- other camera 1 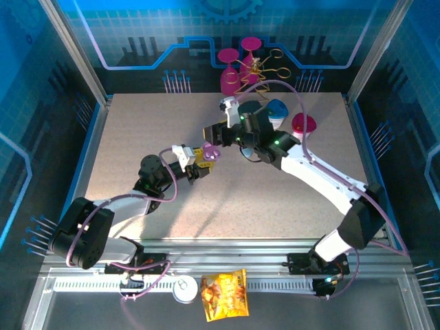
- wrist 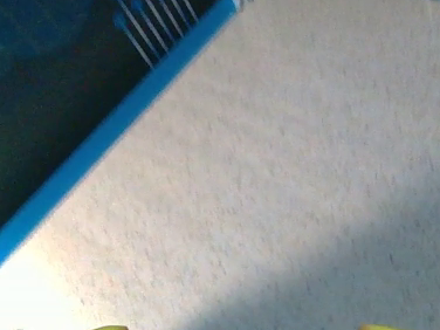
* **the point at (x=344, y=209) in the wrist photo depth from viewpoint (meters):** 0.433
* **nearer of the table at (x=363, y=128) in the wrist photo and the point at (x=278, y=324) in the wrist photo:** point at (x=278, y=324) in the wrist photo
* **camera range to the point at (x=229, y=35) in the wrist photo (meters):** 0.688
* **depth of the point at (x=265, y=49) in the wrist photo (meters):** 0.633
